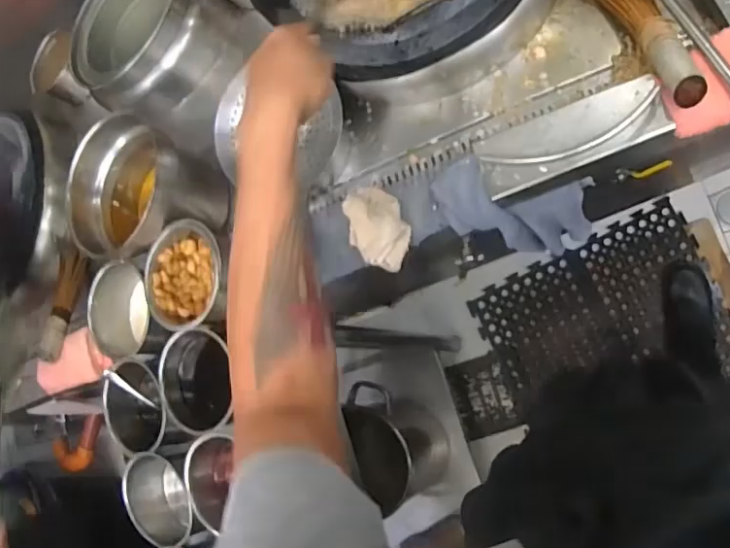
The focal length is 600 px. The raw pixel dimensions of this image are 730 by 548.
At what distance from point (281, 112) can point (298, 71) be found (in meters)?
0.041

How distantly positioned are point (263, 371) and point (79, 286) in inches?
35.91

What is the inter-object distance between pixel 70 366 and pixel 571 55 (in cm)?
107.7

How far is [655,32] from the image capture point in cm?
64.9

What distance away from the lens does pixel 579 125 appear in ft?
2.263

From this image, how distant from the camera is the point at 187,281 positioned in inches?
34.86

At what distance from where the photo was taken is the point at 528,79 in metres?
0.826

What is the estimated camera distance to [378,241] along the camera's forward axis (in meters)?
0.783

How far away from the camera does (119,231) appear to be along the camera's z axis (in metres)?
1.010

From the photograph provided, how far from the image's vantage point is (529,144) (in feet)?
2.341

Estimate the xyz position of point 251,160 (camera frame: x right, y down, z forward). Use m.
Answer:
(-0.087, -0.083, 0.438)

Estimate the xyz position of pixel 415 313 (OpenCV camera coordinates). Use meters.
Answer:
(0.139, 0.110, 1.639)

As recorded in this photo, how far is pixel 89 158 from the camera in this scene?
93.9 centimetres

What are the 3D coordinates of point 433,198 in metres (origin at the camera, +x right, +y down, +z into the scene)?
(0.090, -0.099, 0.777)

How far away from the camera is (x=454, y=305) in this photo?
157.0 centimetres
